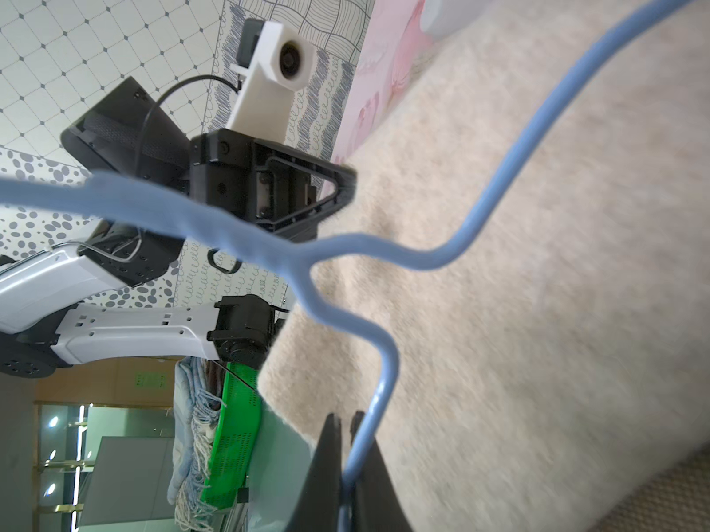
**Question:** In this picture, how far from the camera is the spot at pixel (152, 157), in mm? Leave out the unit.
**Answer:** 219

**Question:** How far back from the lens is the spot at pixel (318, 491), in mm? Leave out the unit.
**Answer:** 65

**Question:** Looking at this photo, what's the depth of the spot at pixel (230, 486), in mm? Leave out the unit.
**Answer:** 726

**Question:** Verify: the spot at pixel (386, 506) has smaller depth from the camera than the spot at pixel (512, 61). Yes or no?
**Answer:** yes

